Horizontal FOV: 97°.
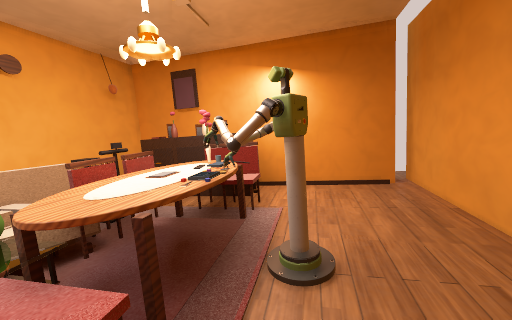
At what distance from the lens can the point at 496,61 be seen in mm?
2089

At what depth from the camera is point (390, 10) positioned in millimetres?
3350

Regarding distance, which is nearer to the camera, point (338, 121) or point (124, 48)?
point (124, 48)

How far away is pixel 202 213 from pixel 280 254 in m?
1.601

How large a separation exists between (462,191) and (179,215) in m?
3.474

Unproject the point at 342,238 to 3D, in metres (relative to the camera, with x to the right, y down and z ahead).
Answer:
(0.837, 0.759, 2.197)

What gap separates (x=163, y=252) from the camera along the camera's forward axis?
2.128 meters

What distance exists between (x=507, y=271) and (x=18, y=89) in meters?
5.381

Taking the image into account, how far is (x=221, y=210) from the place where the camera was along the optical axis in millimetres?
3183

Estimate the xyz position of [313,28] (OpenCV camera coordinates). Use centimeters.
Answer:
(95.4, -218.3, 377.0)

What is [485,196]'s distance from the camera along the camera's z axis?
7.520 ft

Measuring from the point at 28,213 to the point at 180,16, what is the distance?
2.910 metres

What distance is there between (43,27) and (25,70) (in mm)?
637

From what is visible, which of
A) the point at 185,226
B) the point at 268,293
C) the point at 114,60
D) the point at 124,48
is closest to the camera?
the point at 268,293

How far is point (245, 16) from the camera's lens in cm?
321.1

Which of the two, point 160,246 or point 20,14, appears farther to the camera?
point 20,14

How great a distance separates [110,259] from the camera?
2.072m

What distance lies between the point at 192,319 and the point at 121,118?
14.510 feet

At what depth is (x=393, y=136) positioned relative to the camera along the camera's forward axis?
388.6cm

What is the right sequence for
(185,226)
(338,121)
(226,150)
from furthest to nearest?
(338,121)
(226,150)
(185,226)

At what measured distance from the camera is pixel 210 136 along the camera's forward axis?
178.1cm

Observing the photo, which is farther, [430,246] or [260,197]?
[260,197]

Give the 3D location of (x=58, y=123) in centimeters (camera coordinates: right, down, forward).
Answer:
(-301.9, -55.8, 347.3)
